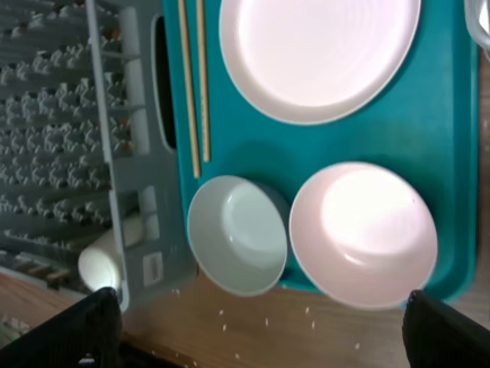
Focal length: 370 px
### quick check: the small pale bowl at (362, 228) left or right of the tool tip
right

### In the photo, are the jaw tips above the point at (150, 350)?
yes

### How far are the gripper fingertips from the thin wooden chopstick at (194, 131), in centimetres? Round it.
about 35 cm

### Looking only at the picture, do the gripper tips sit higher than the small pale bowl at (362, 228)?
no

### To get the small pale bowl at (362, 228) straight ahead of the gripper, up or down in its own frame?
down

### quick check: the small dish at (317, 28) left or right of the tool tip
right

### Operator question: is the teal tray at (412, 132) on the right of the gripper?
yes

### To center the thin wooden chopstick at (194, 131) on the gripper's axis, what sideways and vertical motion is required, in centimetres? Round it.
left 8 cm; down 6 cm

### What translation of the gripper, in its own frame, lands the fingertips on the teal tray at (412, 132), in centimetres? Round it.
right 13 cm; down 2 cm; forward 22 cm

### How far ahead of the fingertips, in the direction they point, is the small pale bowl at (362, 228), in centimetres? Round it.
about 21 cm

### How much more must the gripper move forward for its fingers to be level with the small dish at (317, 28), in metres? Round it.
about 0.28 m

